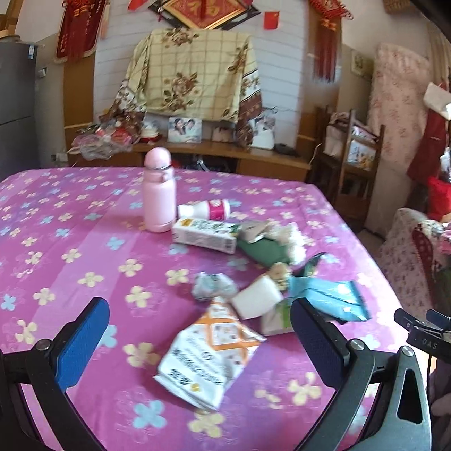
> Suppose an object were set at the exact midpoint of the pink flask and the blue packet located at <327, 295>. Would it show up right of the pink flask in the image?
yes
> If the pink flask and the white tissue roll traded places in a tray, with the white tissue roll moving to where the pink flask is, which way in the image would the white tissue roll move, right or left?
left
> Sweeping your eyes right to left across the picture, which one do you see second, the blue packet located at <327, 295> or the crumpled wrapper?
the crumpled wrapper
